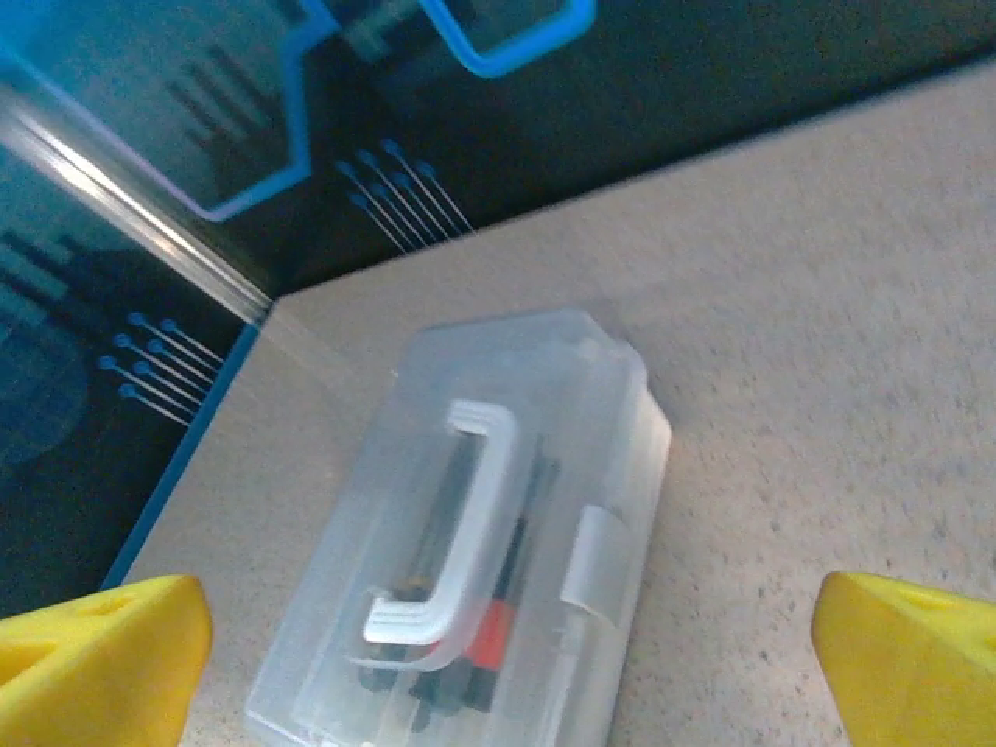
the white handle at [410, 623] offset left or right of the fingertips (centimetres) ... left by 4.3
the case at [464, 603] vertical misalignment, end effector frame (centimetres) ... down by 13.7
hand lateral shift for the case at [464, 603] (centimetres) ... left by 1.8
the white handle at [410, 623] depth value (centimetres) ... 27.5
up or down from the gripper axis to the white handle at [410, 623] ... down
